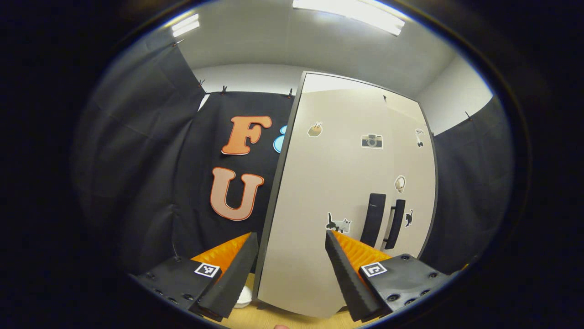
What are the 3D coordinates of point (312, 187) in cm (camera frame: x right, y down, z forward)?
(5.4, 5.8, 35.5)

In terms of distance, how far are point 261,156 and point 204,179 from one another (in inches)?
16.82

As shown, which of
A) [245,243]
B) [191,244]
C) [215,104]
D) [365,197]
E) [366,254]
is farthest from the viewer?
[215,104]

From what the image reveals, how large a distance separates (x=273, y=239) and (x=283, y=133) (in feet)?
2.52

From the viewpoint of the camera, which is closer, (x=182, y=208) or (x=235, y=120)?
(x=182, y=208)

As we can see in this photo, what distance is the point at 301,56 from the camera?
1.25m

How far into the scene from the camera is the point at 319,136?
1.282 ft

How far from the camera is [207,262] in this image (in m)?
0.07

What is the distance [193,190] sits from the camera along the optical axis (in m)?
0.80

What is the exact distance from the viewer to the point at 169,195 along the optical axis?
0.67 m

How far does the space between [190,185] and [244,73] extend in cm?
134.7

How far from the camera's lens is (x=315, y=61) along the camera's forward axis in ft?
4.29

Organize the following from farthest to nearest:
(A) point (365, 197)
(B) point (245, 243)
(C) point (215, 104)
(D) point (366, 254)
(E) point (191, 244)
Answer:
(C) point (215, 104) > (E) point (191, 244) > (A) point (365, 197) > (B) point (245, 243) > (D) point (366, 254)

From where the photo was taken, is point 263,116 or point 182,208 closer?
point 182,208

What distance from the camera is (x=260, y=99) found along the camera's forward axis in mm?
1049

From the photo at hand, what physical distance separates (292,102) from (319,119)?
762 mm

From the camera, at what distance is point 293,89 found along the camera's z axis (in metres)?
1.13

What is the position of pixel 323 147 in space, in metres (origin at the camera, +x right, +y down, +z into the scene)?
(0.087, -0.058, 0.379)

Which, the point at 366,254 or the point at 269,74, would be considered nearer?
the point at 366,254

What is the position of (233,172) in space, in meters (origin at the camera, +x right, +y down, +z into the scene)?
(-0.352, 0.035, 0.842)

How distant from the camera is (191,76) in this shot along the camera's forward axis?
0.72 metres

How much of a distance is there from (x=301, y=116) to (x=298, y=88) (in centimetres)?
15.9

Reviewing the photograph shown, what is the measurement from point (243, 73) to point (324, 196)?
63.47 inches
